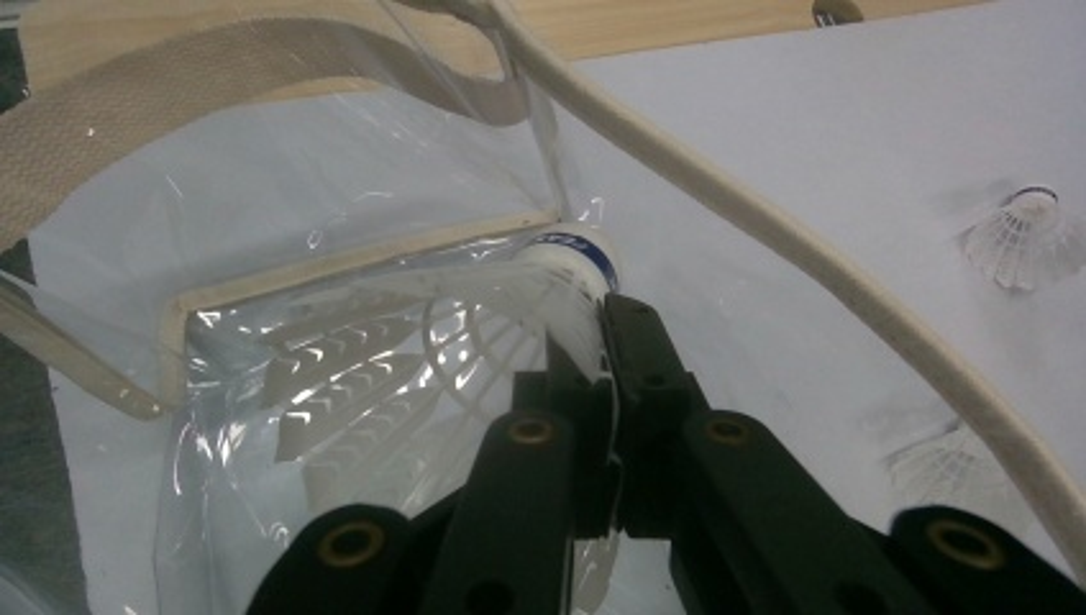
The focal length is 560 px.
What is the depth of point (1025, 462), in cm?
10.3
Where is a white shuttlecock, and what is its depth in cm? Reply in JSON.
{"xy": [1028, 242], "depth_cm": 40.1}
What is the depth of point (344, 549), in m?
0.057
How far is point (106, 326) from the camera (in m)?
0.190
